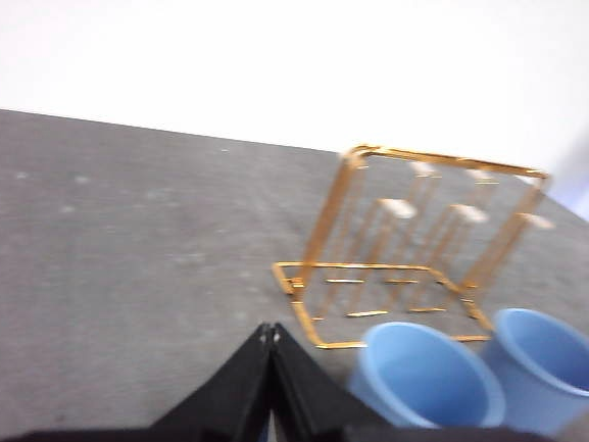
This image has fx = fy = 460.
| distance, fingertips to the pale blue cup seen at (418, 377) | 222 mm |
